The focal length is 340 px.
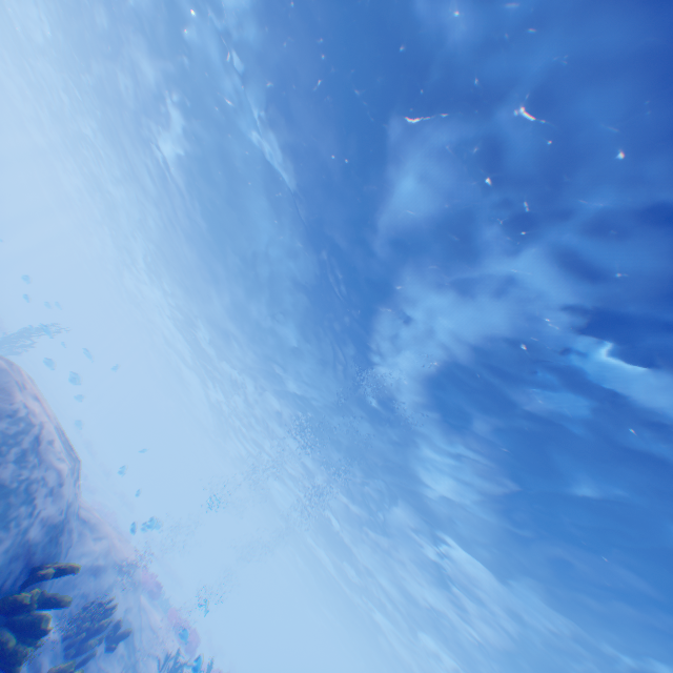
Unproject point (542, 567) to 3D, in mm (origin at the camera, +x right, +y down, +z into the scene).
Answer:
(7737, 8687, 12664)

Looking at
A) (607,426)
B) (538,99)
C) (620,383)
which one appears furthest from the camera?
(607,426)

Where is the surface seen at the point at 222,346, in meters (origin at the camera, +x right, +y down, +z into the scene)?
(-9.65, 0.84, 28.45)

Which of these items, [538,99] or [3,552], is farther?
[538,99]

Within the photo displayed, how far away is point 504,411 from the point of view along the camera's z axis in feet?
35.0

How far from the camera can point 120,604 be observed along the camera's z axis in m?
8.77

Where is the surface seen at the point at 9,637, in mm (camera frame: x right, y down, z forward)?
(-4184, 3861, 4312)

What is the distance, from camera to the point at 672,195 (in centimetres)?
595

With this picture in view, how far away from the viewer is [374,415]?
1623cm

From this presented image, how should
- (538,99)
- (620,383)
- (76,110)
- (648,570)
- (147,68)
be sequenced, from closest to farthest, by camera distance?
(538,99) → (620,383) → (648,570) → (147,68) → (76,110)

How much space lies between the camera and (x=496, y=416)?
11.0 m

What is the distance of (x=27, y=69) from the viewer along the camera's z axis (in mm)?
32906

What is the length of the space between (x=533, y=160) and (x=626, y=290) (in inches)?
132

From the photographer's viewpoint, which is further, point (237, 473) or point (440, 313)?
point (237, 473)

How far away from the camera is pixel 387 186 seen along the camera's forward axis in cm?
1000

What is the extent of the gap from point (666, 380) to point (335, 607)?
51174mm

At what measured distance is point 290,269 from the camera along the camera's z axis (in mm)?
15711

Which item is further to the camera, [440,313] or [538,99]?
[440,313]

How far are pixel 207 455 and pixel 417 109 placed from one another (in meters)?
72.3

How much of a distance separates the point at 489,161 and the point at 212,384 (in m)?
35.2

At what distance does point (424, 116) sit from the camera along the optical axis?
27.4 feet

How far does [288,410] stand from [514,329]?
1799cm

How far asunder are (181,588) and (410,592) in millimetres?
30940
